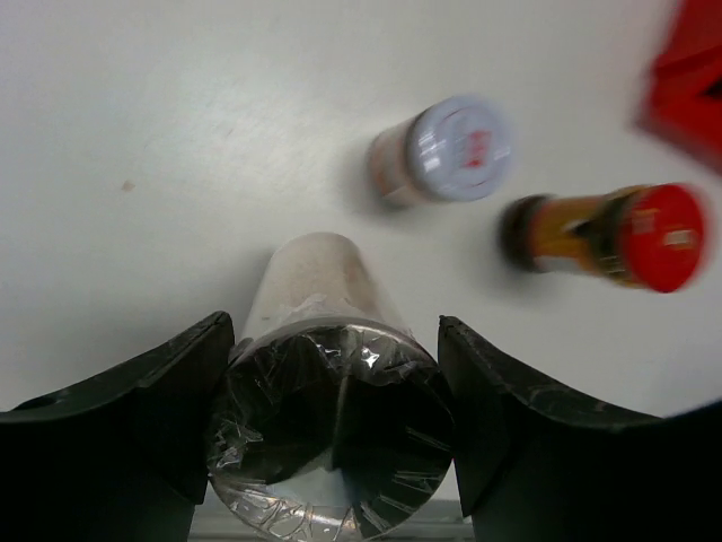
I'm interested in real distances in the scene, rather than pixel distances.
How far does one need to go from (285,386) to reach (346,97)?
277 mm

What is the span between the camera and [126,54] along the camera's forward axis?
27.7 cm

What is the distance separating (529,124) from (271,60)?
0.696 feet

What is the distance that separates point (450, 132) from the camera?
9.62 inches

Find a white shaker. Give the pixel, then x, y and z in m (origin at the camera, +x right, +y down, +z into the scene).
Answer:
(327, 373), at (-0.006, 0.023, 0.103)

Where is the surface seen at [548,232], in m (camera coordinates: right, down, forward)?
(0.145, -0.032, 0.325)

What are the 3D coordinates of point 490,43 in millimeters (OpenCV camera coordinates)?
(108, -181, 344)

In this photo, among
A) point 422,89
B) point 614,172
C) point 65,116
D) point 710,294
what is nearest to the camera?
point 65,116

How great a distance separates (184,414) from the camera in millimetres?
34

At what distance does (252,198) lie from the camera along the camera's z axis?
0.31 m

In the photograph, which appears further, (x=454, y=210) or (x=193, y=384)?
(x=454, y=210)

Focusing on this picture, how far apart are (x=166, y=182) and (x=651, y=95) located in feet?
1.37

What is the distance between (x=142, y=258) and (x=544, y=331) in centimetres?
33.2

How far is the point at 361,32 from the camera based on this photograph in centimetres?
31.5

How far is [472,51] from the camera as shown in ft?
1.12

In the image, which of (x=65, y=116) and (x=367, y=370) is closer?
(x=367, y=370)

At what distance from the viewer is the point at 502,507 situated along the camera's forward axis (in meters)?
0.03

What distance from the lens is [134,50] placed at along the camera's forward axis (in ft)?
0.91
